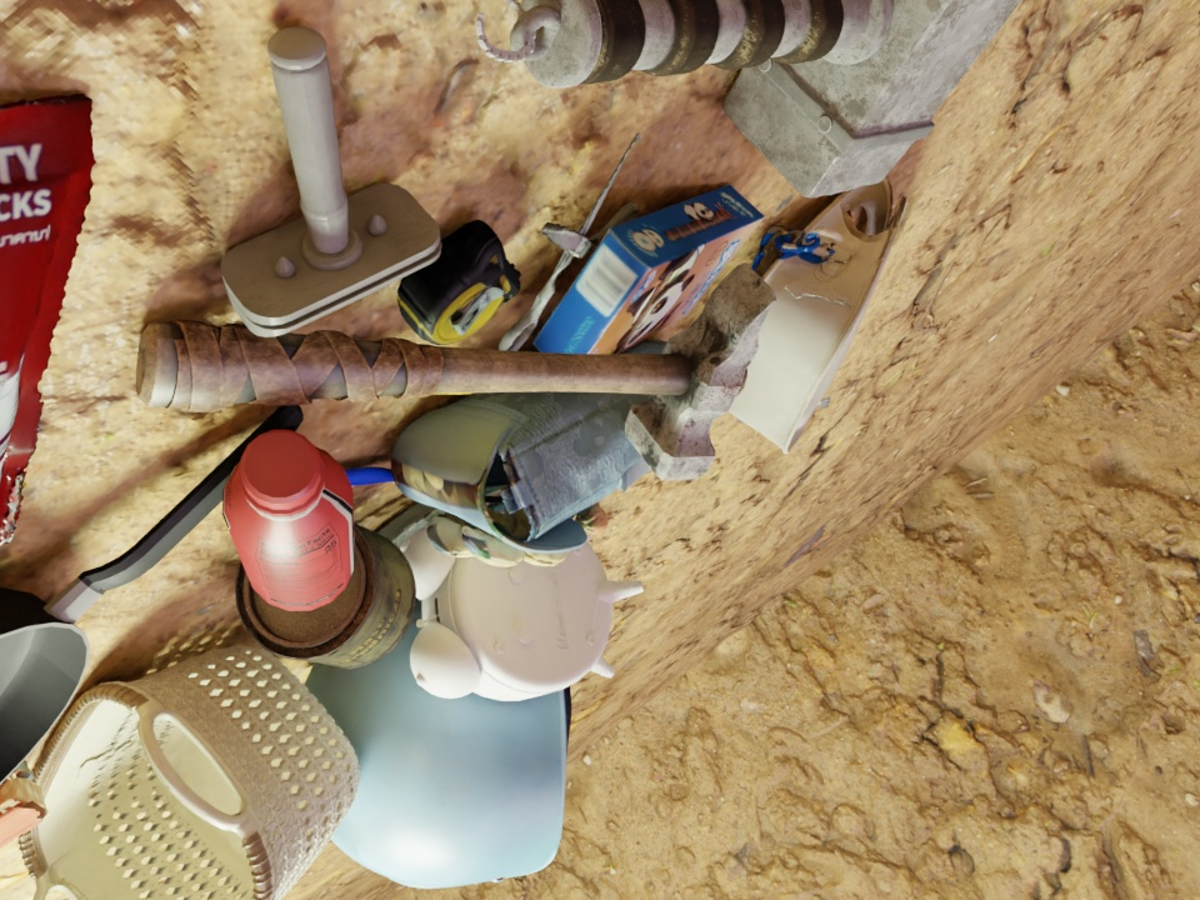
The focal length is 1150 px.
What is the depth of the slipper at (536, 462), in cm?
83.6
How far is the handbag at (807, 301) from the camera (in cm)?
87.4
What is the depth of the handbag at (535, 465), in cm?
71.1
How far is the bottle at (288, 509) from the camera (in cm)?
58.0
